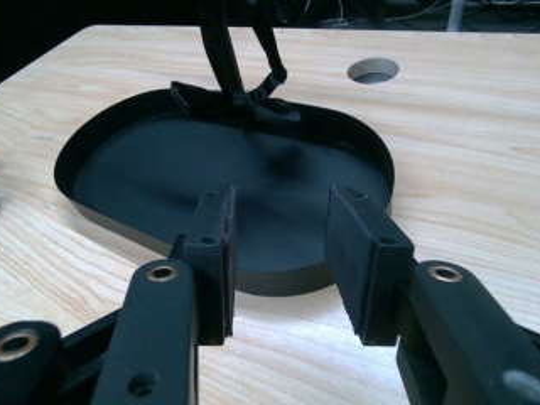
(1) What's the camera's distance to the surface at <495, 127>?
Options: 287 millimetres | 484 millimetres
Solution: 287 millimetres
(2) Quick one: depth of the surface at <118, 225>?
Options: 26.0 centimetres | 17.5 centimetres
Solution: 26.0 centimetres
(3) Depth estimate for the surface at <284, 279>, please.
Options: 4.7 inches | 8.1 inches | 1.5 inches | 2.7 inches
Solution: 8.1 inches
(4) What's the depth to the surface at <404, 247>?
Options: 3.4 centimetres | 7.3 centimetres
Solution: 7.3 centimetres
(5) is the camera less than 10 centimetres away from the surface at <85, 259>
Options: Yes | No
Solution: No
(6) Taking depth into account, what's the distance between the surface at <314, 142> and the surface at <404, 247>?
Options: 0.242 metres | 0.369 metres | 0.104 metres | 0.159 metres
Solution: 0.242 metres
